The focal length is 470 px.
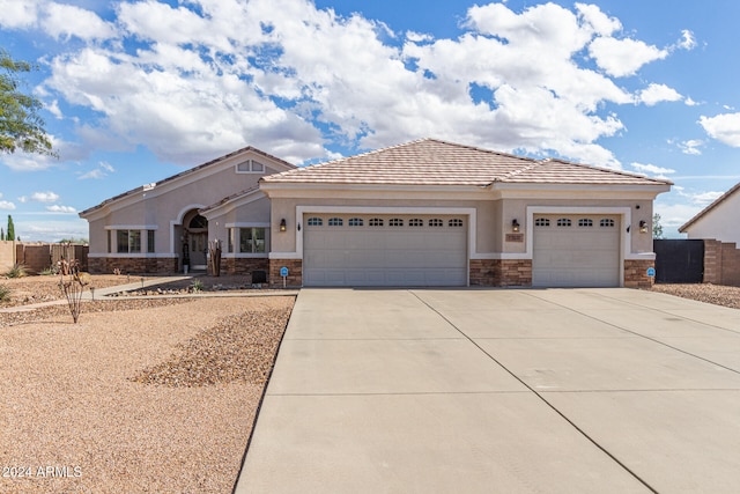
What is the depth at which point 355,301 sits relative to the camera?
1182 cm

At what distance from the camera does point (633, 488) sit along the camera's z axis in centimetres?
327

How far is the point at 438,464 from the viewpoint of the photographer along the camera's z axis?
11.7ft

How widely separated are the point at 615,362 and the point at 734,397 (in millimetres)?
1437

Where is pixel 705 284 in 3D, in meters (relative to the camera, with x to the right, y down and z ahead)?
(12.08, 1.33, 16.91)

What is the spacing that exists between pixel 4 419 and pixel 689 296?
50.3 ft

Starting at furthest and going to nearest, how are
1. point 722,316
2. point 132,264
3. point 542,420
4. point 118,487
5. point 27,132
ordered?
point 132,264, point 27,132, point 722,316, point 542,420, point 118,487

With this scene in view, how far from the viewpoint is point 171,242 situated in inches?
929

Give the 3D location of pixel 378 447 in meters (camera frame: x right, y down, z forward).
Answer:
(0.07, 1.64, 3.86)

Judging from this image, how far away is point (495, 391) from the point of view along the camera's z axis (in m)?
5.17

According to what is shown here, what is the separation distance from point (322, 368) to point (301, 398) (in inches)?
43.0

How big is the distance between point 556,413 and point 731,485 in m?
1.46

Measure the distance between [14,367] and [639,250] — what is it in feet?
52.6

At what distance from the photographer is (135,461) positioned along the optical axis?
365 cm

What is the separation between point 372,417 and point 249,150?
21.2 m

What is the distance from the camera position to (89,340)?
285 inches

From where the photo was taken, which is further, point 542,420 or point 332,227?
point 332,227

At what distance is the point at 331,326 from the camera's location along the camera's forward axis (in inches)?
342

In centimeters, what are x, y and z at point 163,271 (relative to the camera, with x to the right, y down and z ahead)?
(-1032, 121, 2350)

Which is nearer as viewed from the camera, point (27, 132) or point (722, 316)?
point (722, 316)

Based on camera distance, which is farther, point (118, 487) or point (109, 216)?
point (109, 216)

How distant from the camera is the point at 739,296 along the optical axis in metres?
13.4

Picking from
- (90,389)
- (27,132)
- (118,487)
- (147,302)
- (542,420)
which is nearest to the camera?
(118,487)
